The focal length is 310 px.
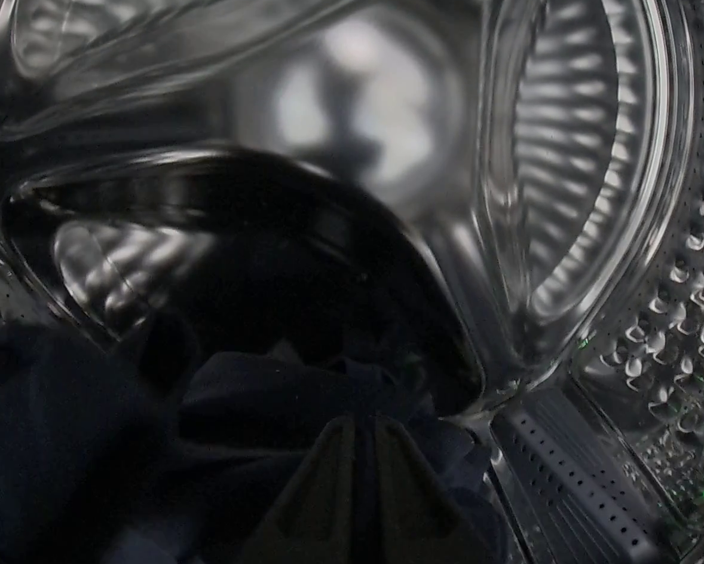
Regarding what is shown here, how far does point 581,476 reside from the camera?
14.4cm

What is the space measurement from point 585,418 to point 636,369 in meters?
0.05

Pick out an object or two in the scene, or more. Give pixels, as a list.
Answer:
- dark blue garment (59, 420)

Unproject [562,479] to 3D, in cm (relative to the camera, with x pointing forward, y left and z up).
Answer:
(15.0, -12.8, -12.5)

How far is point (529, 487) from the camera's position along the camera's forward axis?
173 millimetres

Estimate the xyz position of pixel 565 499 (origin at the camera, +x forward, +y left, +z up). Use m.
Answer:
(0.143, -0.128, -0.136)

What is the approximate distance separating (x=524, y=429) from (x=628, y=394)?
3.49 inches

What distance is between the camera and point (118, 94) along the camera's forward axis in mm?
110

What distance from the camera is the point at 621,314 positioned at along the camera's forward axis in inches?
7.83

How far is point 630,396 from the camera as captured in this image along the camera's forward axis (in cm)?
17.5

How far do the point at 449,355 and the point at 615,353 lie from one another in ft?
0.46

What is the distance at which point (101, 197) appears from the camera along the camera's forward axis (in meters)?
0.14

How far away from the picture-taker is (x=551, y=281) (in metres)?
0.21

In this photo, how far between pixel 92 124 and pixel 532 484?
339mm

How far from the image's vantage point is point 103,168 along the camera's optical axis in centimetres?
12.9
